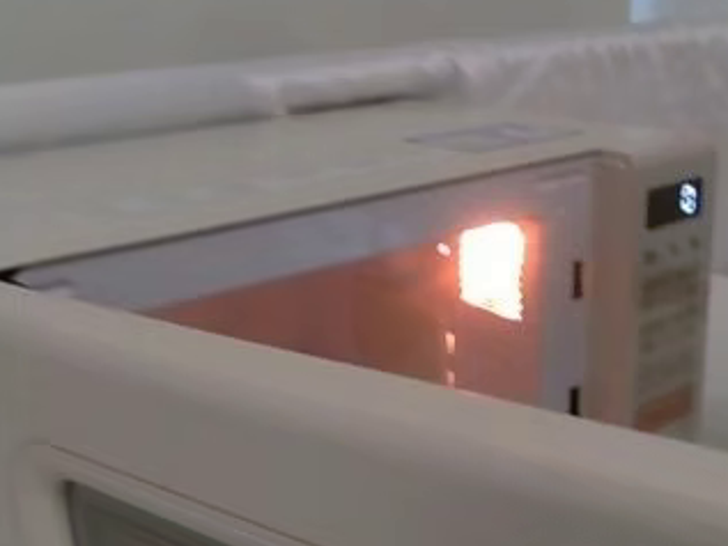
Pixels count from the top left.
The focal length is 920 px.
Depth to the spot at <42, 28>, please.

0.669 m

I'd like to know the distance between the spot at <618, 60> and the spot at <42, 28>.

0.541 m

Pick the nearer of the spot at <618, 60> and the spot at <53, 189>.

the spot at <53, 189>

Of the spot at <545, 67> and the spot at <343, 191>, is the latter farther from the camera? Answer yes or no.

no

